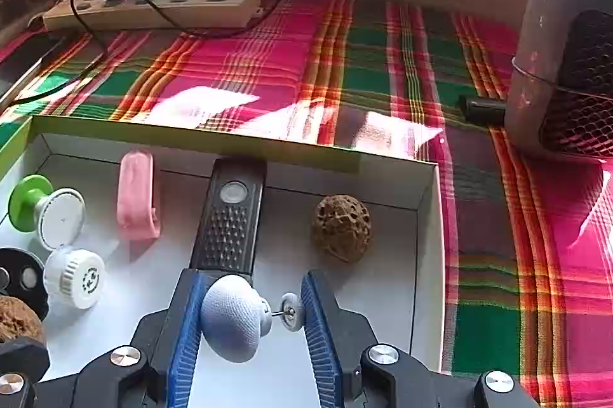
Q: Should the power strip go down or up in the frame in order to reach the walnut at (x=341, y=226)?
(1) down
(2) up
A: (1) down
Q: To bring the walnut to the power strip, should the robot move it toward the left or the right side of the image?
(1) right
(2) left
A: (2) left
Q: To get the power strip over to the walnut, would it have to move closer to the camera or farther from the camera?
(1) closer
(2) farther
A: (1) closer
